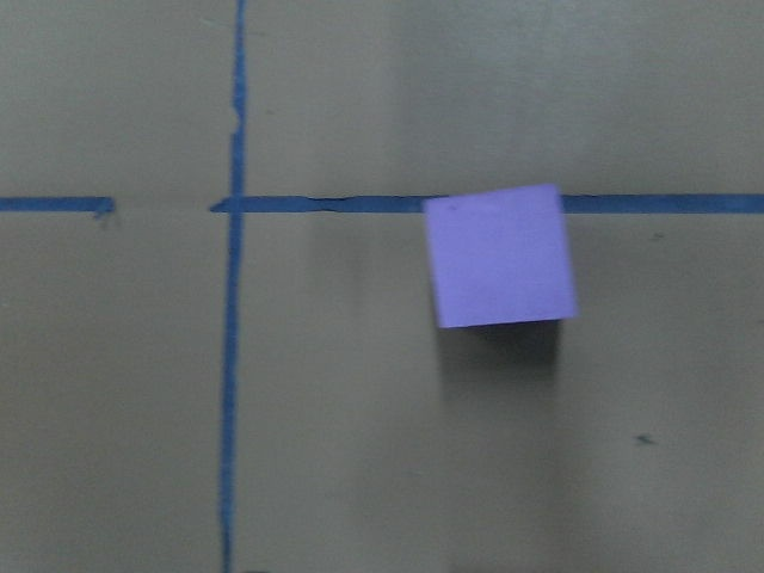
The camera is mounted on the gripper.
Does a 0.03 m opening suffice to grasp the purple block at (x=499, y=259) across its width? No.
